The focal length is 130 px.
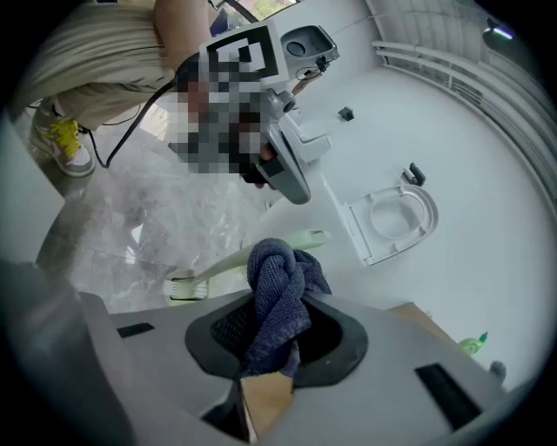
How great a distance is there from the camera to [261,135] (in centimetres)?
10.0

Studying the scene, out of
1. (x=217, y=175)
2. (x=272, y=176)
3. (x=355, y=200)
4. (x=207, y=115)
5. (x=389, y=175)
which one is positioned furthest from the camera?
(x=389, y=175)

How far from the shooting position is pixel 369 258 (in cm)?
57.0

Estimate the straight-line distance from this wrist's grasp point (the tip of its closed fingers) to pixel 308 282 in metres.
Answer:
0.03

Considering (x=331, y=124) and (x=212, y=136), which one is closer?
(x=212, y=136)

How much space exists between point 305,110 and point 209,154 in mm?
2026

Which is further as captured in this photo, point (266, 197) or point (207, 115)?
point (266, 197)

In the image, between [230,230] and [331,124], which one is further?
[331,124]

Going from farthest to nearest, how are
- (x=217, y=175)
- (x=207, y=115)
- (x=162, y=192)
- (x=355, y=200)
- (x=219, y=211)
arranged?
(x=355, y=200) → (x=217, y=175) → (x=219, y=211) → (x=162, y=192) → (x=207, y=115)

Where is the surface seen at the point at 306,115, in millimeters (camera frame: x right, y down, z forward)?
(366, -1475, 1478)

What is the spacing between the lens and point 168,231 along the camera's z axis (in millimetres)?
328

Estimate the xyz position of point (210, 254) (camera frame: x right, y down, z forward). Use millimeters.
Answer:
(-243, 109, 420)

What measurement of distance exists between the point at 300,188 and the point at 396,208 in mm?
806

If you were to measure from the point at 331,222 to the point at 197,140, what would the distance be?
0.28 m

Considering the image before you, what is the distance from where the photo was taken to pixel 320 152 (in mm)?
1138

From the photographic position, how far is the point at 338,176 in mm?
1145

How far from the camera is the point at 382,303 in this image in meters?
0.66

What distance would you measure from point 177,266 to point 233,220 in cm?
30.9

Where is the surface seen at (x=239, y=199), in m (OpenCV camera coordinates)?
(-0.212, -0.124, 0.670)

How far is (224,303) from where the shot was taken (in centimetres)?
7.2

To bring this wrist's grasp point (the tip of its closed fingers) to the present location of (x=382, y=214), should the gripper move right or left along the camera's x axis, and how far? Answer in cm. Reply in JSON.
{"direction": "right", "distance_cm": 58.7}

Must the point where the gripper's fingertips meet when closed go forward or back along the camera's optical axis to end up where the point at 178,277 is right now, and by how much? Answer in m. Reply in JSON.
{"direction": "forward", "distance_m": 0.154}

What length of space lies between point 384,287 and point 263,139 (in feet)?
3.44

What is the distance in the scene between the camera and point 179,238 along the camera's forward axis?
352 millimetres

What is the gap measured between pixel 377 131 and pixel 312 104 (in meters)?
1.01

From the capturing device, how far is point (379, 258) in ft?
1.79

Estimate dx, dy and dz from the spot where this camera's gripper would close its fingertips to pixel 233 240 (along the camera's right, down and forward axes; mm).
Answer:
(-187, 20, 426)
